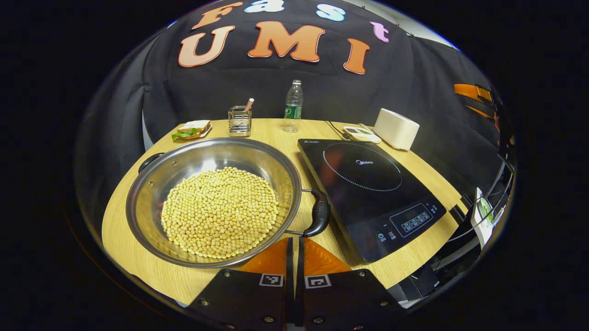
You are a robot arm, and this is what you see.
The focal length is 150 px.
What's the range from the camera to the white toaster near (396, 128)?
Answer: Close to 497 mm.
What's the range from the camera to the plate near (210, 127)?
Answer: Close to 520 mm.
What's the range from the camera to the black induction cooktop near (368, 184)?
Answer: Close to 254 mm.
What's the range from the camera to the spot at (247, 237)?
Answer: Close to 179 mm.
What's the range from the camera to the spot at (197, 259)?
Answer: Close to 124 mm.
What's the range from the camera to the spot at (171, 169)?
Answer: Close to 227 mm.
Check which of the spot at (216, 236) and the spot at (181, 94) is farther from the camera.
Answer: Farther: the spot at (181, 94)
